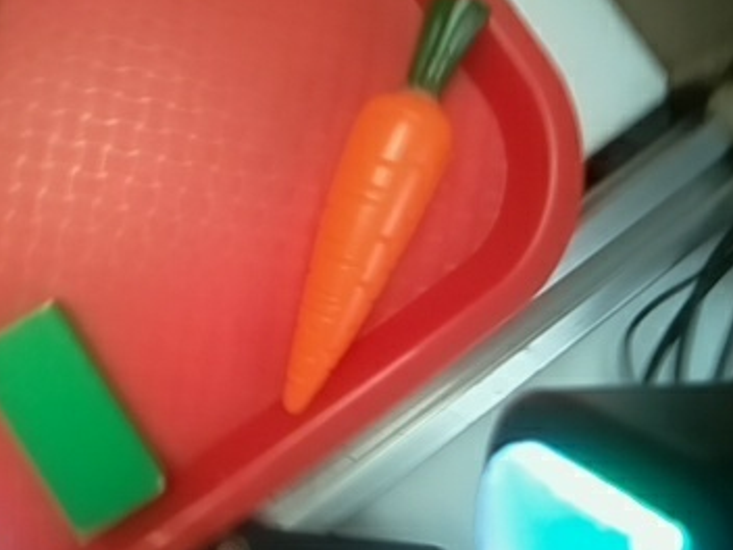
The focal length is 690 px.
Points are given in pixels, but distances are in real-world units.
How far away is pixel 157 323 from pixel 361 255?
0.213ft

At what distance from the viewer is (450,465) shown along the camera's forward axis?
0.223m

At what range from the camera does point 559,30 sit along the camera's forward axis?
235 mm

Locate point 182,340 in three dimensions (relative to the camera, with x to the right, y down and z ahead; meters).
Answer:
(-0.054, 0.020, 0.202)

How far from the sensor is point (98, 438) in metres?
0.181

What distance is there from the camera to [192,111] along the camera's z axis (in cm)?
20.4

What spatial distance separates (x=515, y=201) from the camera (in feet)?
0.725

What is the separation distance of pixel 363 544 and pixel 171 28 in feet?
0.535

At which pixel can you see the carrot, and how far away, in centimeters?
(371,230), 18.9 centimeters

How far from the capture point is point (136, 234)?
19.9 cm

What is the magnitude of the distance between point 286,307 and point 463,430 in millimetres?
67

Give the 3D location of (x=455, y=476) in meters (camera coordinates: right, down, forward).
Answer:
(0.028, 0.063, 0.223)

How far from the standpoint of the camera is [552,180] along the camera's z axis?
214 mm

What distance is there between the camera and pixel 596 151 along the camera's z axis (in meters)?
0.235

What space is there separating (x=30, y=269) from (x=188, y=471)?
0.251 feet
